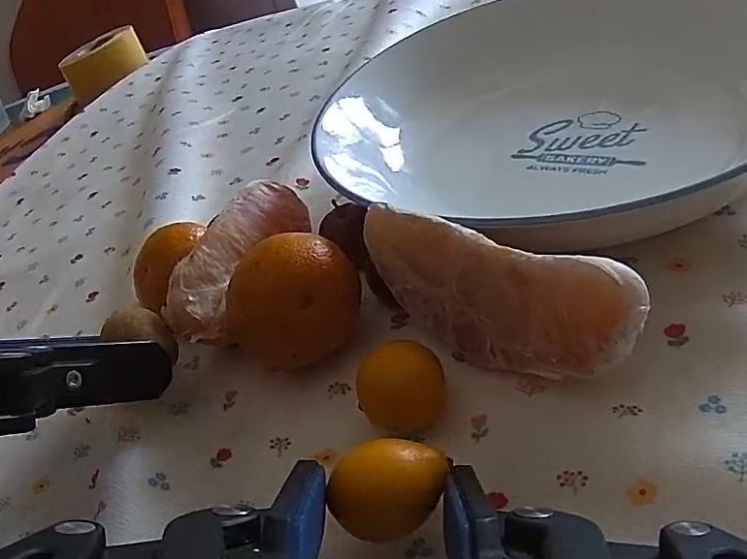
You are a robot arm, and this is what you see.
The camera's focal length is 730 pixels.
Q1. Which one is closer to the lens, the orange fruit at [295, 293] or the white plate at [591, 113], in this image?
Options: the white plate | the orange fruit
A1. the orange fruit

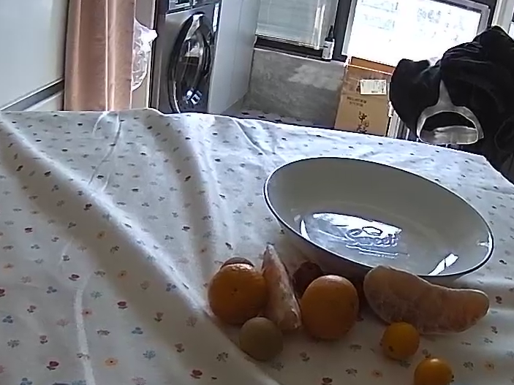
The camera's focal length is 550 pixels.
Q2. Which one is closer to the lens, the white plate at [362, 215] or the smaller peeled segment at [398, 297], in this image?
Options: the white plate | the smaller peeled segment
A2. the smaller peeled segment

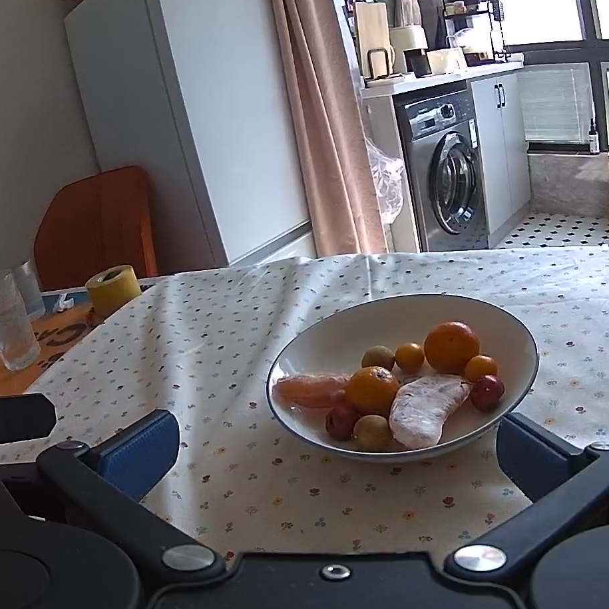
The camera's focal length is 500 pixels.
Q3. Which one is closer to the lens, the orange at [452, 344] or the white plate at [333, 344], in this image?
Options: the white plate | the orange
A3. the orange

